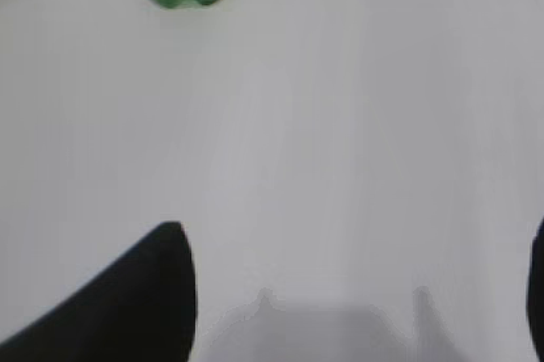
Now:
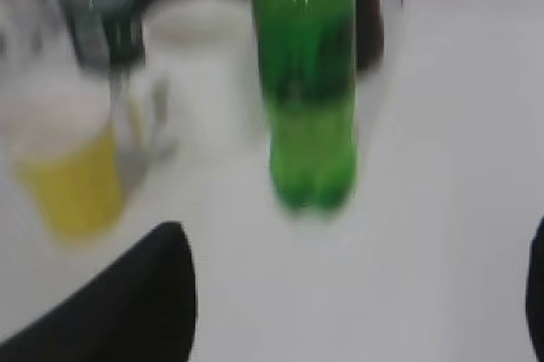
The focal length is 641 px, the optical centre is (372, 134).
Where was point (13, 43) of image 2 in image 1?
out of view
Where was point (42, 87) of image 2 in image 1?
out of view
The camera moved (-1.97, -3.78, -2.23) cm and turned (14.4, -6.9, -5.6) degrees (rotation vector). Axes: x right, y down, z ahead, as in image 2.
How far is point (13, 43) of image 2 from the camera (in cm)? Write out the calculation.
Same point in image 1: out of view, so can't triangulate
Depth ≈ 59.7 cm
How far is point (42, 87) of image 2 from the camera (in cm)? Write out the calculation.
Same point in image 1: out of view, so can't triangulate
Depth ≈ 42.2 cm
